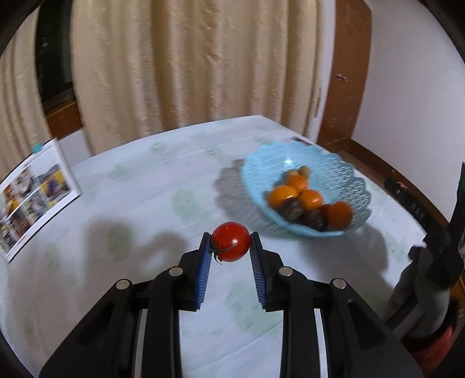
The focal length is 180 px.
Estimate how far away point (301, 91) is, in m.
0.80
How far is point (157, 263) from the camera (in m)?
0.20
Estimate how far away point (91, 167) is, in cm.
33.8
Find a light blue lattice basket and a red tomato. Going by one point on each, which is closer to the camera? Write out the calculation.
Light blue lattice basket: at (343, 166), depth ≈ 28.8 cm
Red tomato: at (232, 241), depth ≈ 10.8 cm
Compare the depths: 10.8 < 28.8
Closer: red tomato
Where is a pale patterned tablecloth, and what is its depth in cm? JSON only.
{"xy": [145, 189], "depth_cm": 30.4}
